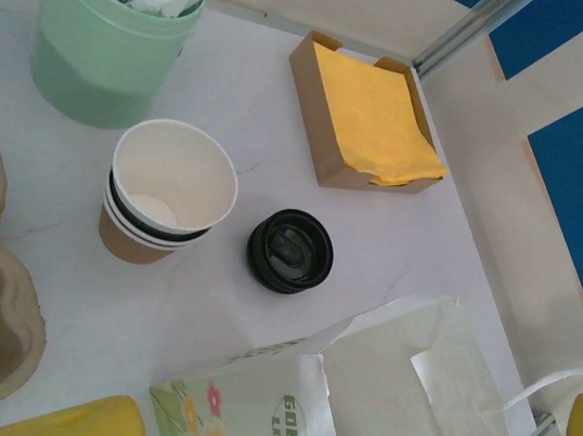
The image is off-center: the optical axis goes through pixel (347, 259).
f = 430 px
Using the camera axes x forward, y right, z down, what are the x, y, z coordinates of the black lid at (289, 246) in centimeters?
[47.3, -6.4, -1.4]
